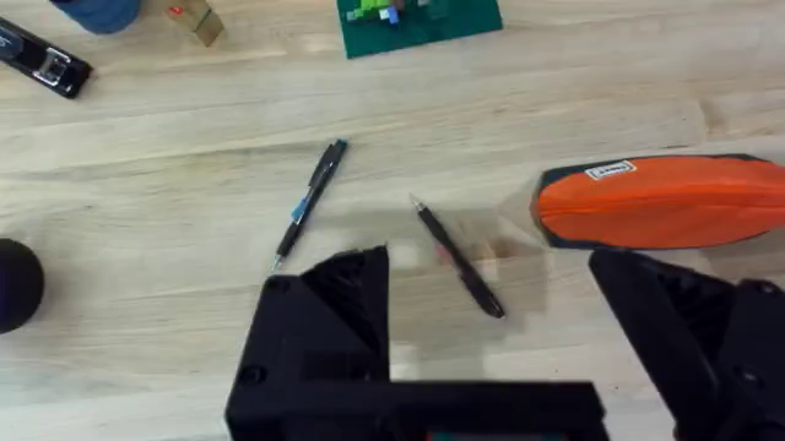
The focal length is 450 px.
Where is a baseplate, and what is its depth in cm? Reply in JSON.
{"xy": [472, 17], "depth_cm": 45.4}
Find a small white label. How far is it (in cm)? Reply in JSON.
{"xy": [622, 167], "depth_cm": 39.5}
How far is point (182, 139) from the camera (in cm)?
45.1
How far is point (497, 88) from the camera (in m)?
0.450
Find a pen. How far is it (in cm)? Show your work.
Position in the image: (478, 288)
Edges: (410, 195), (499, 318)
Size in the image = sqrt((499 - 410)^2 + (318 - 195)^2) = 152 px
Actual size ≈ 14.6 cm
Distance = focal length * actual size / size in the image = 450 * 14.6 / 152 = 43.2 cm
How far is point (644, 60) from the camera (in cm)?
45.0
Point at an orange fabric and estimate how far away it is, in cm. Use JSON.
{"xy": [691, 201], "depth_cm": 34.4}
